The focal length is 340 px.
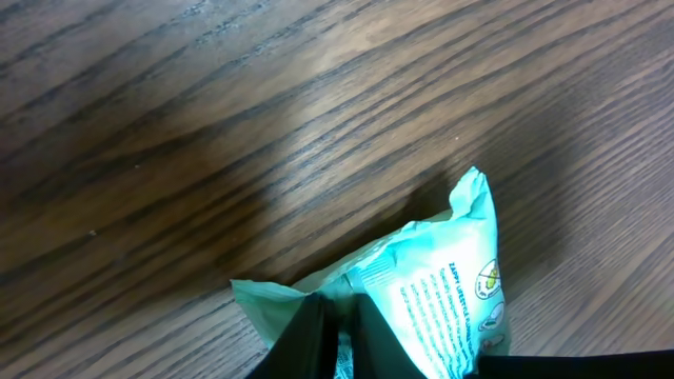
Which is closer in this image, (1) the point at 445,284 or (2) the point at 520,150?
(1) the point at 445,284

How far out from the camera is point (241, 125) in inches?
3.46

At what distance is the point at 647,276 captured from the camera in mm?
184

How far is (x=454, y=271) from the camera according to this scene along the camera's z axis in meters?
0.102

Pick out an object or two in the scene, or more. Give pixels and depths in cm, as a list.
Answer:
- packet (442, 306): 10.4 cm

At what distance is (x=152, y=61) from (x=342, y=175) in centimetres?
5.6

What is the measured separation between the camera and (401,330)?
0.099m

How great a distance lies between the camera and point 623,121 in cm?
14.3

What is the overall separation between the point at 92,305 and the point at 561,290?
184mm

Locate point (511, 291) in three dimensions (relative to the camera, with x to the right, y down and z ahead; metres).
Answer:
(0.074, 0.043, 0.146)

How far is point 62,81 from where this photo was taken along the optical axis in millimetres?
72

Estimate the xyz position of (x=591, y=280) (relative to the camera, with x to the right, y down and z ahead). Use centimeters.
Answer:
(12.5, 4.4, 16.6)

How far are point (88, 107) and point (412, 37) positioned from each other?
84 mm

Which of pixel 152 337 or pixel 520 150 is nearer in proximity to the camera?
pixel 152 337

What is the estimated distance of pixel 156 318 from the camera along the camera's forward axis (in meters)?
0.093

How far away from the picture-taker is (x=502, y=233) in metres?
0.134

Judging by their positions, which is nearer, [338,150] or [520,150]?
[338,150]

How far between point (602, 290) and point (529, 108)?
0.115 meters
